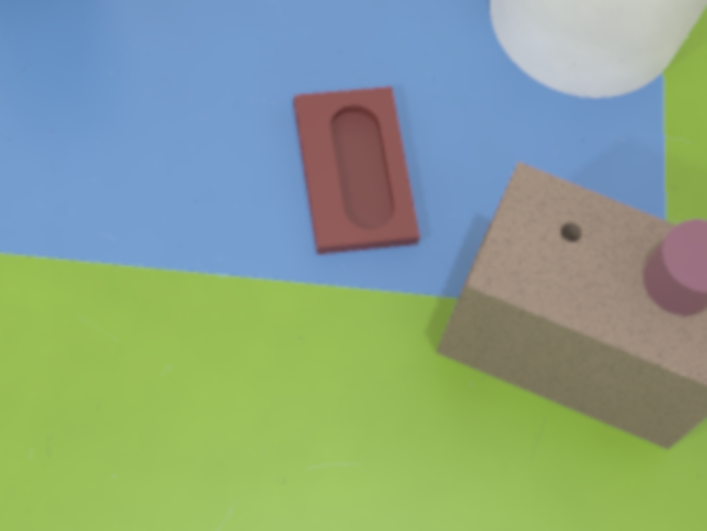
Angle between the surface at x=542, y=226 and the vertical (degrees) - 90°
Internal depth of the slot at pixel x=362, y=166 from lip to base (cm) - 0.6 centimetres
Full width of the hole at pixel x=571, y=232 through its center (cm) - 0.9 centimetres
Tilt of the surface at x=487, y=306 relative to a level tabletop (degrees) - 89°
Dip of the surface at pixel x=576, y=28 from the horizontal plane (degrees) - 89°
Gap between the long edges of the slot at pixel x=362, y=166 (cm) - 2.3 centimetres
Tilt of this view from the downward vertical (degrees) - 25°
